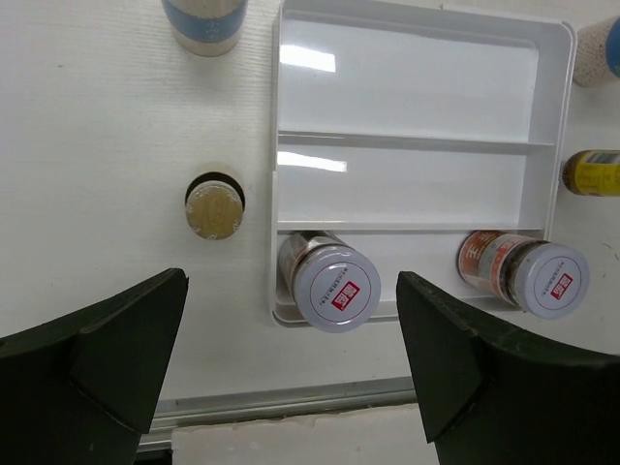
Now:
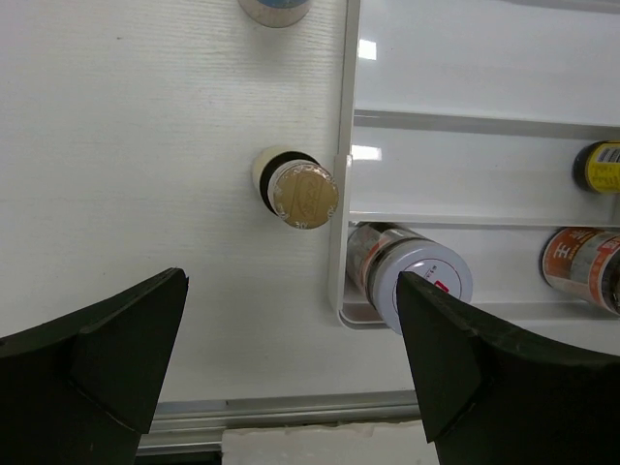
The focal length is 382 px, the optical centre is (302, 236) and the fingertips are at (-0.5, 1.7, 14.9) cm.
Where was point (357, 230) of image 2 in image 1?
[290, 237]
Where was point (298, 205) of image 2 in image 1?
[208, 220]
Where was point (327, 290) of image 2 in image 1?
[264, 293]
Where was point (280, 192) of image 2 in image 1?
[191, 209]
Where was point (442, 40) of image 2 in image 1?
[359, 68]
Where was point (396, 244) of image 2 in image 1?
[315, 250]
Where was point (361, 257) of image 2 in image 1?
[290, 262]
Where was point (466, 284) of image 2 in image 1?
[374, 283]
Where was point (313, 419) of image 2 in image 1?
[260, 415]
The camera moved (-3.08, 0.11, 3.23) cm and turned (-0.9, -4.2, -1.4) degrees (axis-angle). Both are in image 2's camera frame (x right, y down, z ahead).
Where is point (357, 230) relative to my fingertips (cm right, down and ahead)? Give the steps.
Same point in image 1: (290, 237)
Lens distortion: small
Without the rotation = (290, 237) rotated by (0.9, 4.2, 1.4) degrees = (318, 231)
Disparity in x = 318 − 357 = -39 px
Pixels from centre = 318 − 302 = 16 px
Depth = (focal length × move right − pixels from centre × move ahead) ÷ disparity = (382 × (-3.08) − 16 × 3.23) ÷ (-39) = (-1176.56 − 51.68) ÷ (-39) = -1228.24 ÷ (-39) = 31.5 cm
Right of the camera = (x − centre x) × depth ÷ focal length = (357 − 302) × 31.5 ÷ 382 = 4.5 cm
Down from the camera = (y − centre y) × depth ÷ focal length = (230 − 236) × 31.5 ÷ 382 = -0.5 cm
From the fingertips = (right, down, depth) − fingertips = (4.5, -0.5, 31.5) − (-0.5, 1.7, 14.9) = (5.0, -2.2, 16.6) cm
Would closing now pinch that exact spot? no
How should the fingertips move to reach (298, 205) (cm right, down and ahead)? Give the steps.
Same point in image 1: (208, 220)
Lens distortion: small
Without the rotation = (208, 220) rotated by (0.9, 4.2, 1.4) degrees = (238, 212)
Disparity in x = 238 − 298 = -60 px
Pixels from centre = 238 − 302 = -64 px
Depth = (focal length × move right − pixels from centre × move ahead) ÷ disparity = (382 × (-3.08) − (-64) × 3.23) ÷ (-60) = (-1176.56 − (-206.72)) ÷ (-60) = -969.84 ÷ (-60) = 16.2 cm
Right of the camera = (x − centre x) × depth ÷ focal length = (298 − 302) × 16.2 ÷ 382 = -0.2 cm
Down from the camera = (y − centre y) × depth ÷ focal length = (205 − 236) × 16.2 ÷ 382 = -1.3 cm
From the fingertips = (right, down, depth) − fingertips = (-0.2, -1.3, 16.2) − (-0.5, 1.7, 14.9) = (0.3, -3.0, 1.3) cm
Would closing now pinch that exact spot? no
